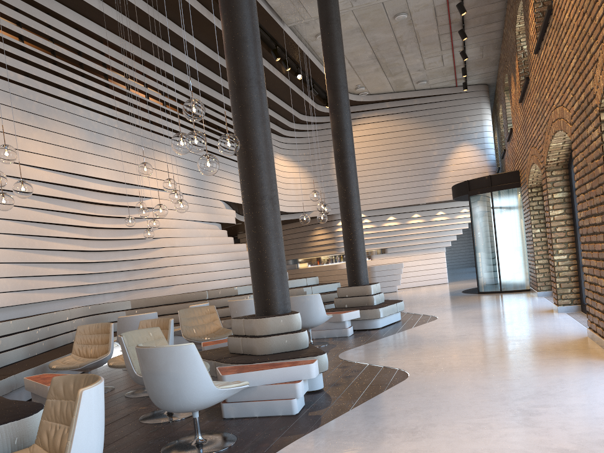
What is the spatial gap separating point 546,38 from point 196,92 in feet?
24.6

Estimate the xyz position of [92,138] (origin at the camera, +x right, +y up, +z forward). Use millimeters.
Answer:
(-3231, 1336, 8631)

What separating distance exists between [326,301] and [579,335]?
5.49 meters

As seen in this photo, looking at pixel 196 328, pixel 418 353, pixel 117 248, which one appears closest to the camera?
pixel 418 353

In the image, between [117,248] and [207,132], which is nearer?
[117,248]

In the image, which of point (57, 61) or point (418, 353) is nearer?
point (418, 353)

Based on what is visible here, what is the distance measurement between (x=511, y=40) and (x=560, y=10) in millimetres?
6105

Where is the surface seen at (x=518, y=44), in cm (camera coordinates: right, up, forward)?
(417, 347, 1106)

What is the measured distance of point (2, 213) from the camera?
679 centimetres

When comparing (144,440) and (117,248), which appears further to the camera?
(117,248)

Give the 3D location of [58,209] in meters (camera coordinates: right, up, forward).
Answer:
(-3.47, 0.23, 7.87)

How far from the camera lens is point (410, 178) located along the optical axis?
17609 mm

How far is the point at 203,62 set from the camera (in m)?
11.8

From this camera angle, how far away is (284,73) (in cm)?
1406

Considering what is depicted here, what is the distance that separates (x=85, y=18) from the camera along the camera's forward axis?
29.4 ft

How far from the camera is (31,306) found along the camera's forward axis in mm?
7493

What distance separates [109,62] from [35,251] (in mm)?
3738

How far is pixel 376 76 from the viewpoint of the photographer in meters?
15.7

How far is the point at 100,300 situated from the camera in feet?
31.3

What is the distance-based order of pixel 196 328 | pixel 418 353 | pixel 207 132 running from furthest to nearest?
pixel 207 132
pixel 196 328
pixel 418 353

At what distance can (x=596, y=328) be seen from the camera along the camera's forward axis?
5.67m

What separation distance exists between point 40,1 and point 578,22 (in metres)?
6.90

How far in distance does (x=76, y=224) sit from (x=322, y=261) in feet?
39.1
